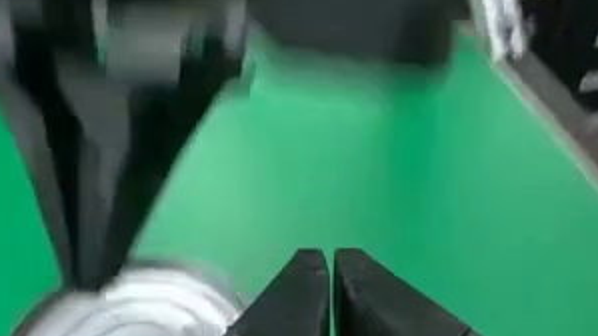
Estimate how far the spot at [549, 37] lies from the spot at [151, 39] in the physical scene.
[a] 0.43 m
[b] 1.70 m
[c] 0.86 m
[d] 3.37 m

[a] 0.43 m

Checking: how far is the spot at [151, 39] from my camera right now?
[a] 0.14 m
[b] 0.07 m

[a] 0.14 m

What is the distance between the camera and the spot at [229, 143]?
[a] 0.33 m
[b] 0.58 m

[a] 0.33 m

Would you say the spot at [197, 21] or the spot at [345, 231] is farther from the camera?
[a] the spot at [197, 21]
[b] the spot at [345, 231]

[b] the spot at [345, 231]

